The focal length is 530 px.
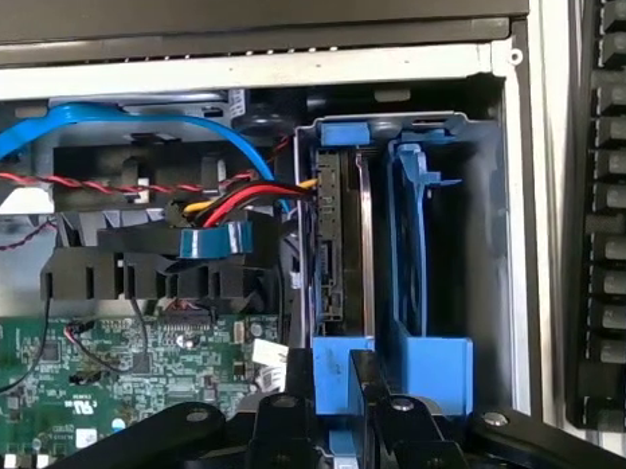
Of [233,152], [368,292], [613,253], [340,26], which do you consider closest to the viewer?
[340,26]

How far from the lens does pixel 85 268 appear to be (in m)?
0.248

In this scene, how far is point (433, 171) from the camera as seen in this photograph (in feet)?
0.694

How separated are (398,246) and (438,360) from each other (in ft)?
0.197

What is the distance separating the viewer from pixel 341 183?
0.188 meters

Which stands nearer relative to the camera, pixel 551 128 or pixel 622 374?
pixel 622 374

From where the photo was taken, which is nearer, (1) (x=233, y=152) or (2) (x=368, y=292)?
(2) (x=368, y=292)

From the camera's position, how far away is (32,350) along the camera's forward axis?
0.328m

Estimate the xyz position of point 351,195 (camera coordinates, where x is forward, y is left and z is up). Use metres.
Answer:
(0.188, -0.013, 0.014)

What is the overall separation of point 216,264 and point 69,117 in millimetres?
97

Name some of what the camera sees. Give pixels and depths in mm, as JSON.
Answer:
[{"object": "grey drive cage", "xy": [482, 229], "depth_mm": 210}, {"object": "disk", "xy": [344, 234], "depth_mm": 188}]

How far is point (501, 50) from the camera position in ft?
0.546

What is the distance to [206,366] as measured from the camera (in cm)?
32.5

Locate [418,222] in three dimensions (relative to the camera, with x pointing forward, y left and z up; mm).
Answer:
(207, -41, 5)

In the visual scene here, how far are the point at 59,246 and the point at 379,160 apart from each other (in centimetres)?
15.7

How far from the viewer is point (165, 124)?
218mm

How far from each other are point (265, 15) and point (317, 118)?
0.125ft

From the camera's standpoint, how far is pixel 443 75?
0.167 metres
